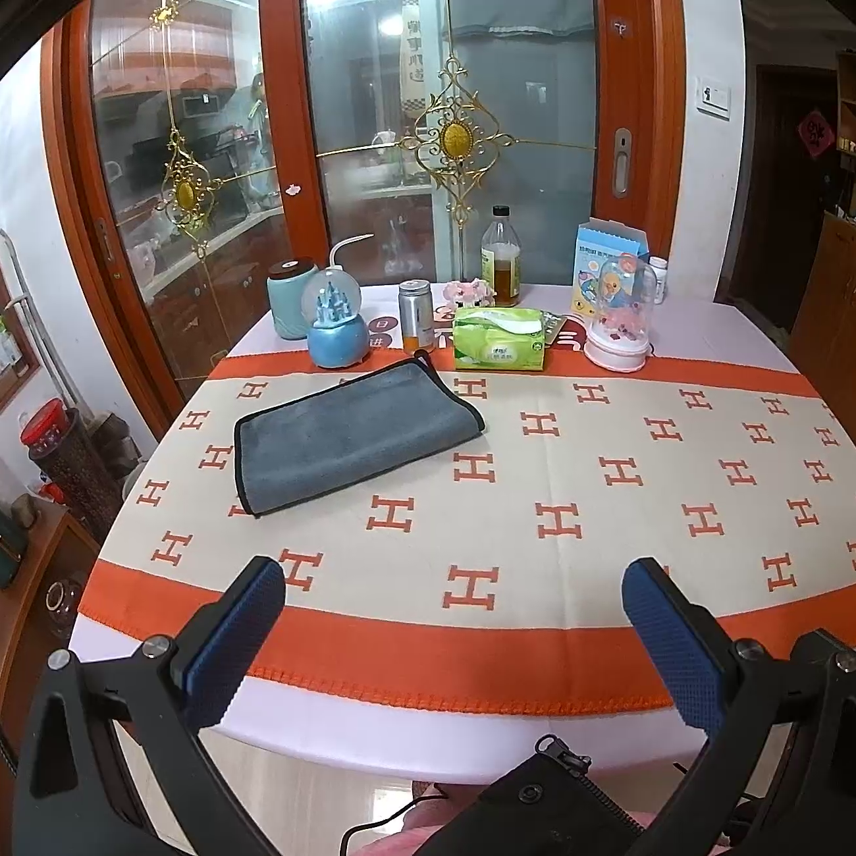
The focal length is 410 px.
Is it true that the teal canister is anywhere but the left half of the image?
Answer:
No
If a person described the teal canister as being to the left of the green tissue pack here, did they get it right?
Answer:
Yes
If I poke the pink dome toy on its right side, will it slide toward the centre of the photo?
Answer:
Yes
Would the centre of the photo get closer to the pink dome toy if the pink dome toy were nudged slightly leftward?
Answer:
Yes
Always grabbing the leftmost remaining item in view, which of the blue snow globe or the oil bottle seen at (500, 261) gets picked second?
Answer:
The oil bottle
